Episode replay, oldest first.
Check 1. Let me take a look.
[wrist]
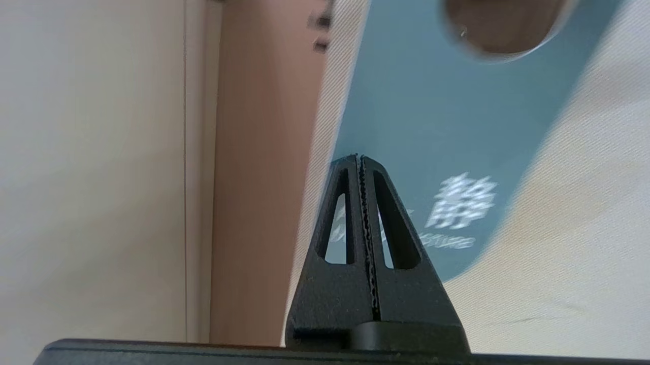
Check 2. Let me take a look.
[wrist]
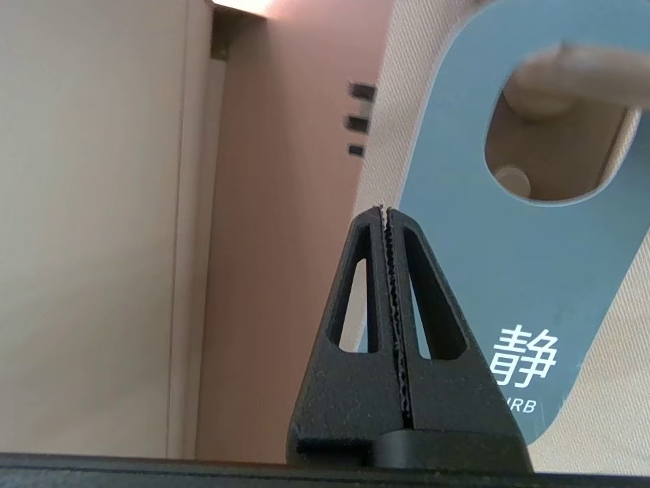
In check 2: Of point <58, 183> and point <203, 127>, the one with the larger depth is point <203, 127>.
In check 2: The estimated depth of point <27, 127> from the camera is 39 centimetres.
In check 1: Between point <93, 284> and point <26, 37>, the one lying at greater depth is point <93, 284>.
